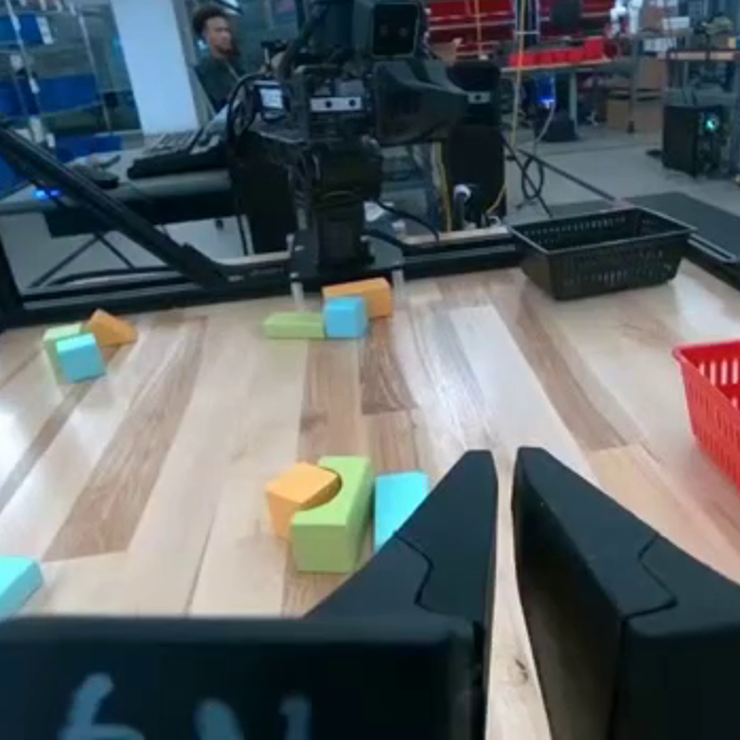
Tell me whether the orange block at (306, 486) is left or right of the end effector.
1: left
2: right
1

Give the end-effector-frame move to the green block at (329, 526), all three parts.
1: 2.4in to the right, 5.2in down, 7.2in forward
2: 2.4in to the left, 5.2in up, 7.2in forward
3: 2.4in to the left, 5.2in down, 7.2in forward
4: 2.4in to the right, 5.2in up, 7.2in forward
3

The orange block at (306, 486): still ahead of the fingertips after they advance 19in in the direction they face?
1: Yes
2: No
2

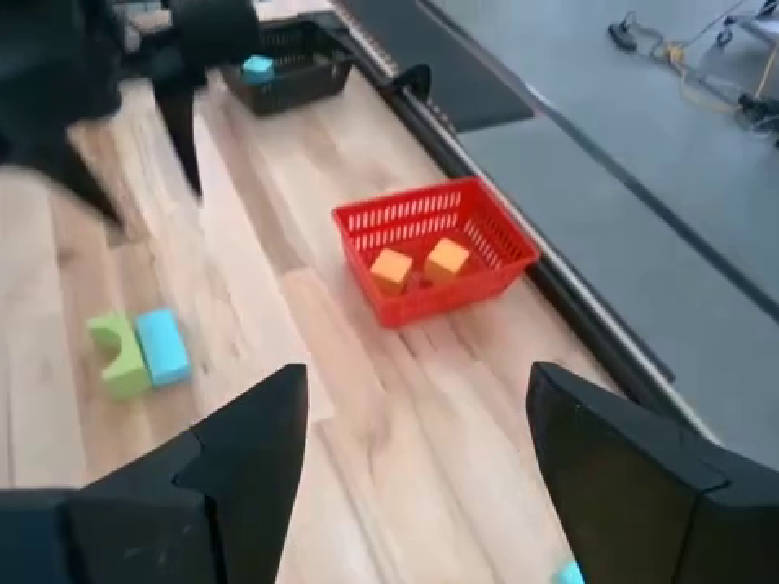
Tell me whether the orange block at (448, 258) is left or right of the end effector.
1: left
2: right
2

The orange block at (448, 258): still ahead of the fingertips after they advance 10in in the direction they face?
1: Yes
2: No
1

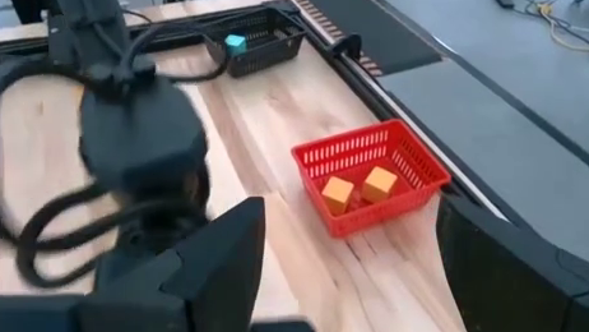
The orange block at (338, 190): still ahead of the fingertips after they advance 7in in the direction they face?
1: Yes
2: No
1

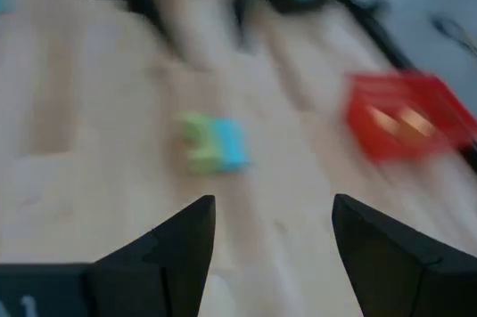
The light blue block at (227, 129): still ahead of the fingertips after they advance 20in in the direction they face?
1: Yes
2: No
2

